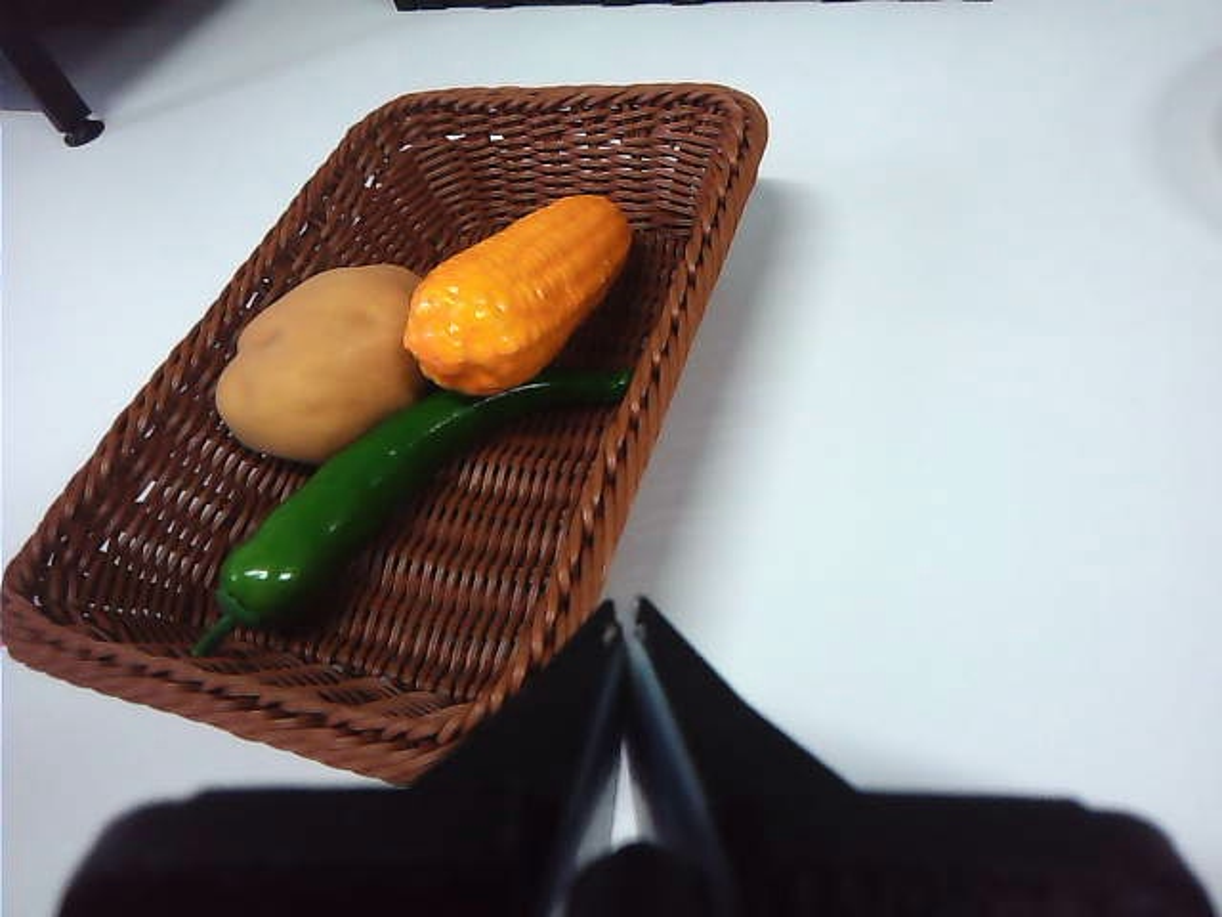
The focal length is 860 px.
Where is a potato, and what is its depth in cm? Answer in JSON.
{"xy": [319, 367], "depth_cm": 29.8}
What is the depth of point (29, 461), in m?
0.402
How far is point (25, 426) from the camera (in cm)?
41.8
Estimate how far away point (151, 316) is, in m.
0.456
